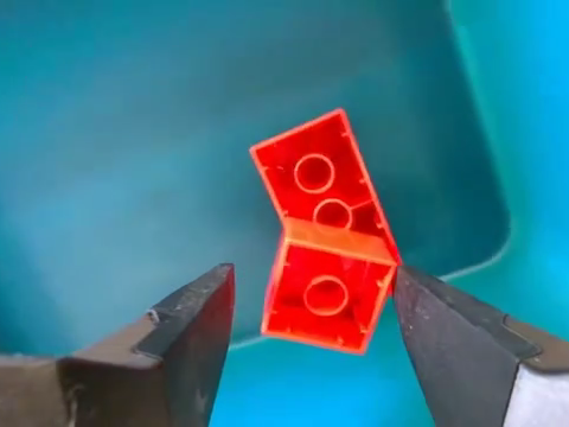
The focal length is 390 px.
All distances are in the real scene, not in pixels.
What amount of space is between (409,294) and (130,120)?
0.121 metres

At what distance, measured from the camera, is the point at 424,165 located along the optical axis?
0.145 m

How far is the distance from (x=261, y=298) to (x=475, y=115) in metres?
0.109

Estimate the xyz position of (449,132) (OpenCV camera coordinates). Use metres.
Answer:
(0.061, -0.030, 0.141)

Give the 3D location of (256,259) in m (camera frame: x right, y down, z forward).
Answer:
(-0.011, 0.019, 0.158)

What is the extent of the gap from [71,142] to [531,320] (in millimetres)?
180

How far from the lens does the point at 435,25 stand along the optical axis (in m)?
0.134

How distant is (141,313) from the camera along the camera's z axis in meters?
0.169

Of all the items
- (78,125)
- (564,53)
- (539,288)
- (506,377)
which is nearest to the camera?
(506,377)

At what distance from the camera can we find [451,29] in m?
0.133

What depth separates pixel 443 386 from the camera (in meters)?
0.082

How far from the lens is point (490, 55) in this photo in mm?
124

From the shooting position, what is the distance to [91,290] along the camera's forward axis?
16.8 cm

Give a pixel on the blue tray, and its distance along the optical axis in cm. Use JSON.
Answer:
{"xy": [82, 154], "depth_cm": 15.6}

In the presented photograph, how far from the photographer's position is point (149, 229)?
0.160m

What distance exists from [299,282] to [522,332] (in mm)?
64

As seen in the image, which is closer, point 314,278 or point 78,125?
point 314,278

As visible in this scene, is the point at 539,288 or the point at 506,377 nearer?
the point at 506,377
